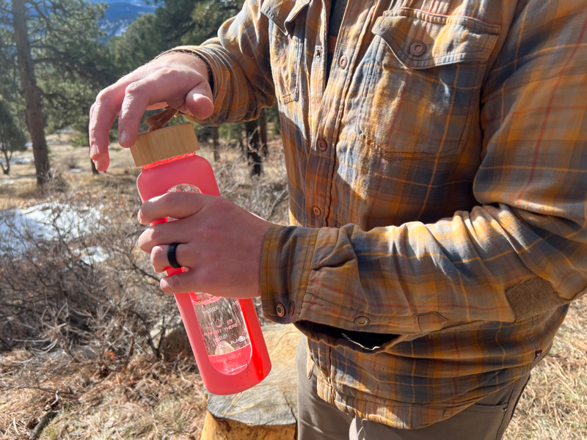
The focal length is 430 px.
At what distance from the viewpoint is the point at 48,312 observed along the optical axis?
4.53 meters

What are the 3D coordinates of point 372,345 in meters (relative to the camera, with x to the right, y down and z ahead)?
(0.15, 0.25, 0.84)

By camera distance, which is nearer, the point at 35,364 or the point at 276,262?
the point at 276,262

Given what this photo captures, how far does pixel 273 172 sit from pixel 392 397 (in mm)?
7711

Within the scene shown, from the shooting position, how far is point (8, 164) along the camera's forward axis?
771 inches

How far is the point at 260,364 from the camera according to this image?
112 cm

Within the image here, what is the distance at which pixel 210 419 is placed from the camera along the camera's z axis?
85.0 inches

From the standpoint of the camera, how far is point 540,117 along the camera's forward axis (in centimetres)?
69

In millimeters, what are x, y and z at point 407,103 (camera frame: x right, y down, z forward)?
(233, -238, 878)

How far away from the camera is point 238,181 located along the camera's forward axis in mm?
6248

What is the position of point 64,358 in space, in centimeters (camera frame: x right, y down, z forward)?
(-190, 116, 360)

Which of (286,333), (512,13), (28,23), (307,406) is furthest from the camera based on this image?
(28,23)

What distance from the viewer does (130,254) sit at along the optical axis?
4195 millimetres

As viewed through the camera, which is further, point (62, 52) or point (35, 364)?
point (62, 52)

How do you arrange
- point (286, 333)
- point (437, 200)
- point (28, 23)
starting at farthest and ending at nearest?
1. point (28, 23)
2. point (286, 333)
3. point (437, 200)

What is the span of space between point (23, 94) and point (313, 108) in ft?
52.9

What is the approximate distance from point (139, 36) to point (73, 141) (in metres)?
7.25

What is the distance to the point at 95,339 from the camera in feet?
11.3

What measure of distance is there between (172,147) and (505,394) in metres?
0.99

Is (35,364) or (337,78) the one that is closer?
(337,78)

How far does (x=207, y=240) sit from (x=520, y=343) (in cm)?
75

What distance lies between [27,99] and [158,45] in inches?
198

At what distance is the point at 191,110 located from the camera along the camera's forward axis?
1053mm
